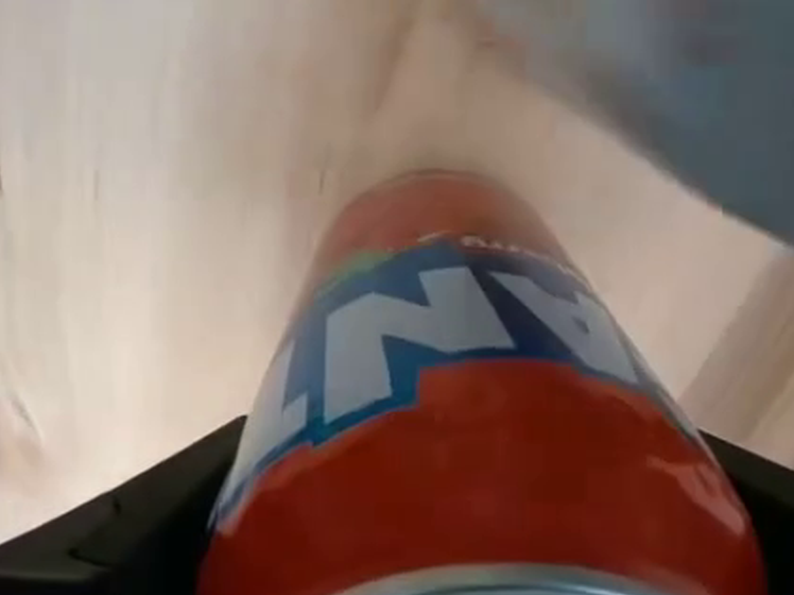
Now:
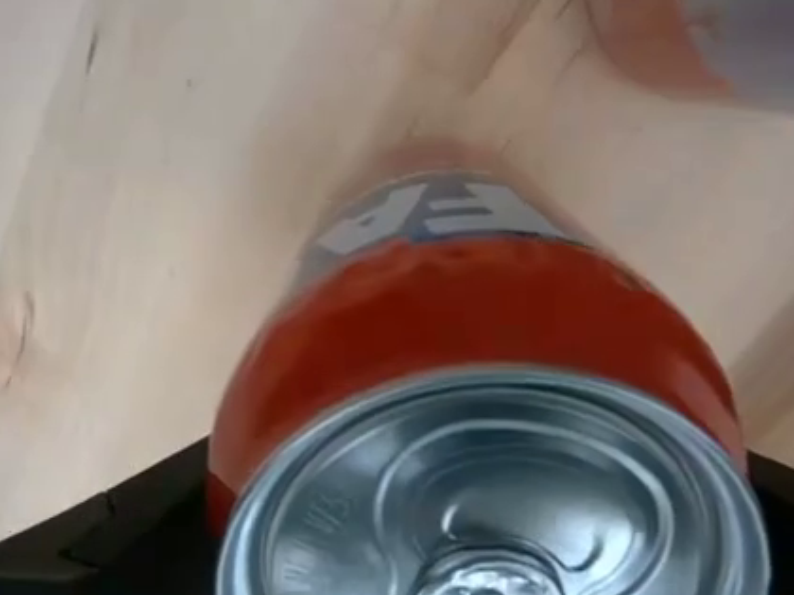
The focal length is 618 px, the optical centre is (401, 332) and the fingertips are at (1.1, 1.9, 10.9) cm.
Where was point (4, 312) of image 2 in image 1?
[3, 421]
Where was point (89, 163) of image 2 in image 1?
[30, 275]
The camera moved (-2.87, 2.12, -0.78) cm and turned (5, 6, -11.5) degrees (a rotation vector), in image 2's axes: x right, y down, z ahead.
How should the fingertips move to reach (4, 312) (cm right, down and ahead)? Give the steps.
Same point in image 1: (3, 421)
Lens distortion: small
Without the rotation = (3, 421) rotated by (-5, -6, 11.5) degrees = (-117, 390)
Parallax in x = -117 - 4 = -121 px
Pixels from centre = -117 - 401 = -518 px
Depth = (focal length × move right - pixels from centre × move ahead) / parallax = (618 × (-2.87) - (-518) × (-0.78)) / (-121) = (-1773.66 - 404.04) / (-121) = -2177.7 / (-121) = 18.0 cm
Right of the camera = (x - centre x) × depth / focal length = (4 - 401) × 18.0 / 618 = -11.6 cm
Down from the camera = (y - centre y) × depth / focal length = (312 - 332) × 18.0 / 618 = -0.6 cm
From the fingertips = (right, down, depth) - fingertips = (-11.6, -0.6, 18.0) - (1.1, 1.9, 10.9) = (-12.7, -2.5, 7.1) cm
Between the fingers? no
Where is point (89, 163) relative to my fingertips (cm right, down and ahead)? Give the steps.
Same point in image 1: (30, 275)
Lens distortion: small
Without the rotation = (30, 275) rotated by (-5, -6, 11.5) degrees = (-44, 243)
Parallax in x = -44 - 89 = -133 px
Pixels from centre = -44 - 401 = -445 px
Depth = (focal length × move right - pixels from centre × move ahead) / parallax = (618 × (-2.87) - (-445) × (-0.78)) / (-133) = (-1773.66 - 347.1) / (-133) = -2120.76 / (-133) = 15.9 cm
Right of the camera = (x - centre x) × depth / focal length = (89 - 401) × 15.9 / 618 = -8.0 cm
Down from the camera = (y - centre y) × depth / focal length = (163 - 332) × 15.9 / 618 = -4.3 cm
From the fingertips = (right, down, depth) - fingertips = (-8.0, -4.3, 15.9) - (1.1, 1.9, 10.9) = (-9.1, -6.2, 5.0) cm
Between the fingers? no
